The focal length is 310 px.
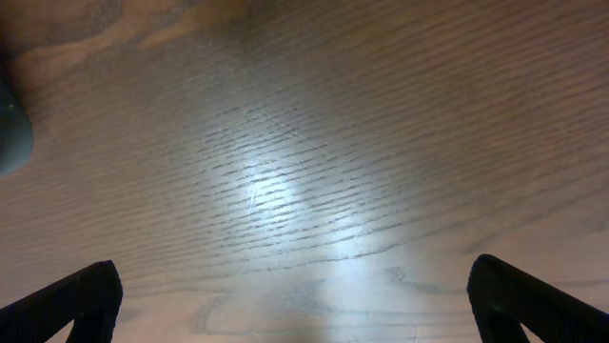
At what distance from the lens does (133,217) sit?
0.703ft

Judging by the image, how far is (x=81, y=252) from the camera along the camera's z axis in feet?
0.77

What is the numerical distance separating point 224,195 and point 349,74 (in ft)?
0.35

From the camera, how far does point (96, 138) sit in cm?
18.7

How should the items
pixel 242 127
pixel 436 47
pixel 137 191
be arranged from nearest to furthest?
pixel 436 47 → pixel 242 127 → pixel 137 191

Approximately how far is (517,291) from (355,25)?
12.7 centimetres

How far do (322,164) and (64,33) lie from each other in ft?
0.51

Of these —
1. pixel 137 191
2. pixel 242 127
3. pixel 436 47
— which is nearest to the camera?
pixel 436 47

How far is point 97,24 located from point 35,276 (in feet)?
0.72

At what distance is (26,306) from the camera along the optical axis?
0.201ft

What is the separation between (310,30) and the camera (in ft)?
0.49

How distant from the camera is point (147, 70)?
16.5cm

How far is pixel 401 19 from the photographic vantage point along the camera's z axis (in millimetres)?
145

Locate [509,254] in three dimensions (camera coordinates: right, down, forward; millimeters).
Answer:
(140, 57, 205)

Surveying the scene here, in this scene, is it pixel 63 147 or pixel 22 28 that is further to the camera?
pixel 63 147

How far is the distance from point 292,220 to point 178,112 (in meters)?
0.10

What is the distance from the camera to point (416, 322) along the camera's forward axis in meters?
0.24

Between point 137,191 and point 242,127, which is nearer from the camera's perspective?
point 242,127

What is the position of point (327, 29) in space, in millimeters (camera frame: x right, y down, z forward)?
(13, -69, 150)

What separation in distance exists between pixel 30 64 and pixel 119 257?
14.1 centimetres

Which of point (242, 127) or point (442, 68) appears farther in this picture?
point (242, 127)

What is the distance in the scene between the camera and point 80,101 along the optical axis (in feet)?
0.58

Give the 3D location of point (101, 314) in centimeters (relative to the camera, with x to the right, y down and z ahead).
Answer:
(-5.4, 3.9, 8.3)
